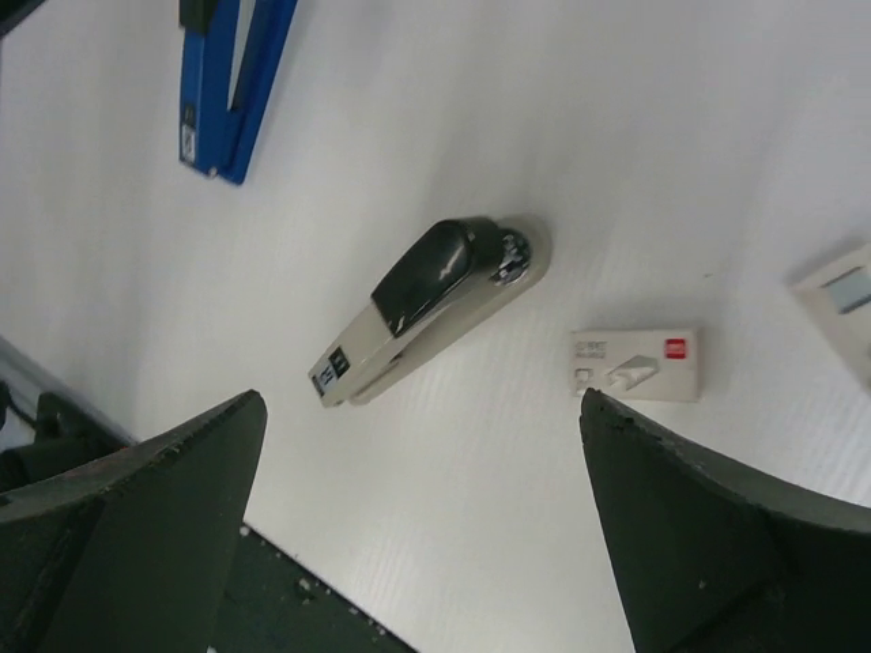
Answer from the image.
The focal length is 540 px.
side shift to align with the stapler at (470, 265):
Right by 0.7 in.
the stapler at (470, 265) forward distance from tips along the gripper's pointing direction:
3.1 in.
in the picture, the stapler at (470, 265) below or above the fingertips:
Above.
